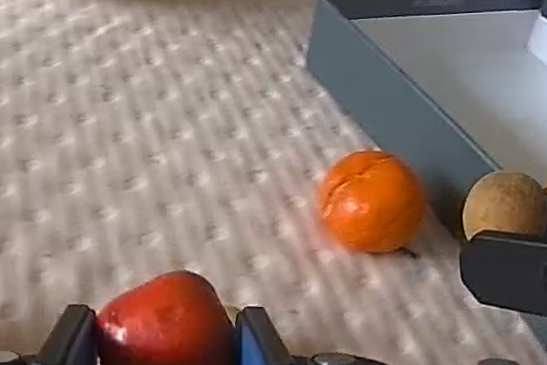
> If sunlight bounced off a mirror at the red apple and landed on the mandarin at (371, 201), which way in the frame would the reflected light travel, left or right?
Right.
> If the mandarin at (371, 201) is ranked as less distant from the camera than the red apple, is that ranking correct or wrong?
Wrong.
> Suppose the planner flips the frame vertically. Which side, left or right, holds the red apple?
Left.
> Were the photo reflected across its horizontal midline, where would the mandarin at (371, 201) end up, right or left?
Right.
> Which would a tape measure from the camera show a bigger reading for, the red apple or the mandarin at (371, 201)?
The mandarin.
> Working up from the photo's lower edge, would the mandarin at (371, 201) be met later than the red apple?
Yes.
